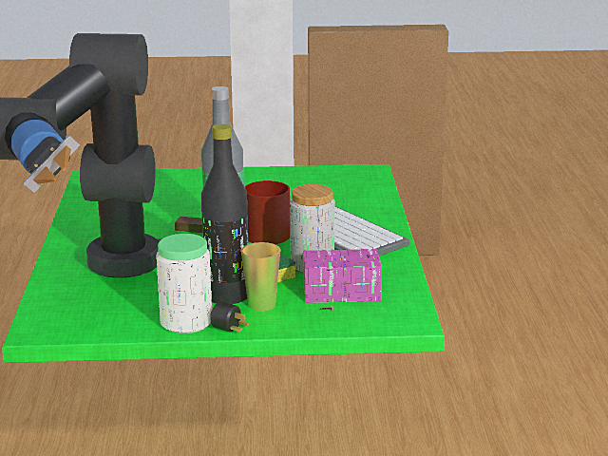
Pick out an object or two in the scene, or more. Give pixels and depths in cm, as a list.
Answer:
- plug [227, 317]: 187.7 cm
- box [342, 275]: 197.6 cm

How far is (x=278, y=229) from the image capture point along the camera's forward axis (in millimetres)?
2211

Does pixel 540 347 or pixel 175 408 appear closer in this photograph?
pixel 175 408

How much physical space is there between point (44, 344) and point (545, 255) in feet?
8.243

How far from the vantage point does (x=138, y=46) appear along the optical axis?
1.959 meters

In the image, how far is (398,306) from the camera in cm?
198.0

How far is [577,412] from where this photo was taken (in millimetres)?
3120

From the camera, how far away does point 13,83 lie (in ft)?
19.830

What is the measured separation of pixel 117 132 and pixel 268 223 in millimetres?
352

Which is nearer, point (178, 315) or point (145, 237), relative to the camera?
point (178, 315)

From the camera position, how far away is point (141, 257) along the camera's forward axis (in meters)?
2.085

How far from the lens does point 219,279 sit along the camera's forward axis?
197.2 centimetres

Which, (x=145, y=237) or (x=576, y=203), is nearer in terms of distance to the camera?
(x=145, y=237)

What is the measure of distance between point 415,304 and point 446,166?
2.931m

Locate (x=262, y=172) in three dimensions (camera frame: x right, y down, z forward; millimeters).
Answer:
(-90, -121, 2578)

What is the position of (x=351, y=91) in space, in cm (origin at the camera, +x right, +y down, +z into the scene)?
(15.1, -43.9, 380.9)

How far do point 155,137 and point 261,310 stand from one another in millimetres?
3364

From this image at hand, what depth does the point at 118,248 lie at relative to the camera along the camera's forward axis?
209.1 centimetres
